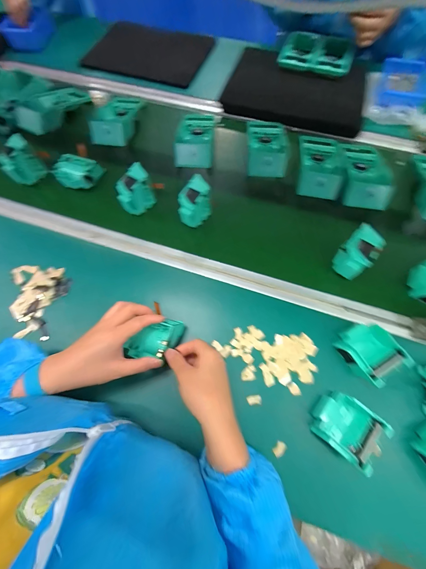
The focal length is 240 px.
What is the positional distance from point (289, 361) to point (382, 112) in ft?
2.163

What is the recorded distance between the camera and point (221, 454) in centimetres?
27.0

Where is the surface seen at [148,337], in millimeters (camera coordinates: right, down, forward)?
(-101, 82, 377)

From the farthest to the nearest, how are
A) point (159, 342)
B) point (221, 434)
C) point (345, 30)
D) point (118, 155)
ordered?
point (345, 30) > point (118, 155) > point (159, 342) > point (221, 434)

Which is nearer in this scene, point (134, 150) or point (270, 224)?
point (270, 224)

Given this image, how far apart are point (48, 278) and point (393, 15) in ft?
3.300

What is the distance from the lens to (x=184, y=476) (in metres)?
0.240

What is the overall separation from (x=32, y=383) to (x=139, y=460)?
185 millimetres

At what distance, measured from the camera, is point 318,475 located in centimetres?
34.4

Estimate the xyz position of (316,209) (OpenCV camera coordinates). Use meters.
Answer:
(0.219, -0.160, 0.513)

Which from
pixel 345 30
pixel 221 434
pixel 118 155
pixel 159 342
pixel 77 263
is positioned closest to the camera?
pixel 221 434

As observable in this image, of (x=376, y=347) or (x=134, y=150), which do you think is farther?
(x=134, y=150)

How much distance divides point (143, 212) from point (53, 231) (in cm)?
18.7

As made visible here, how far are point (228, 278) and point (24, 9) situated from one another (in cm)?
104.6

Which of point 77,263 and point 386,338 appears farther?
point 77,263

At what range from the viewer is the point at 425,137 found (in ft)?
1.883

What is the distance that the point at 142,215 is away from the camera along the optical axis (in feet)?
1.681

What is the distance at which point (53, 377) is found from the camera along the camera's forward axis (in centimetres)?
30.9

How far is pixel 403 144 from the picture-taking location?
58.6 cm

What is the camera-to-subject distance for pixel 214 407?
29.7cm

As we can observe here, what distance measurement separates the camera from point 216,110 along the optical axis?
0.635m

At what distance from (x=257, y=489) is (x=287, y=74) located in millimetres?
902

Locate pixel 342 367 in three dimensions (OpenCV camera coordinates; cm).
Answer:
(21.0, 13.4, 39.2)
